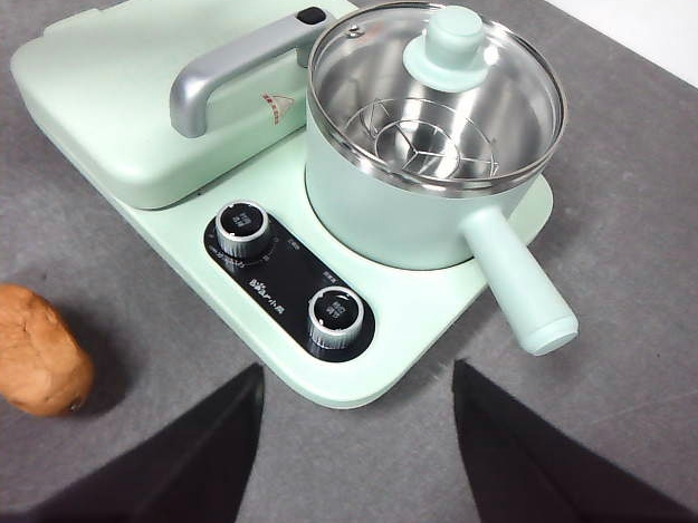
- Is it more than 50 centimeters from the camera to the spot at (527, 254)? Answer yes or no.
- No.
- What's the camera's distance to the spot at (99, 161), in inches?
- Estimated at 13 inches.
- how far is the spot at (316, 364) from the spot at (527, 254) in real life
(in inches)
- Roughly 5 inches in a straight line.
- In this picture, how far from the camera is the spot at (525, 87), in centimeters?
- Its depth is about 31 centimeters.
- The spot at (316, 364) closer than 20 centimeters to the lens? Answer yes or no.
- No.
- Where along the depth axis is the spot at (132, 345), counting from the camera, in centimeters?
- Roughly 35 centimeters.
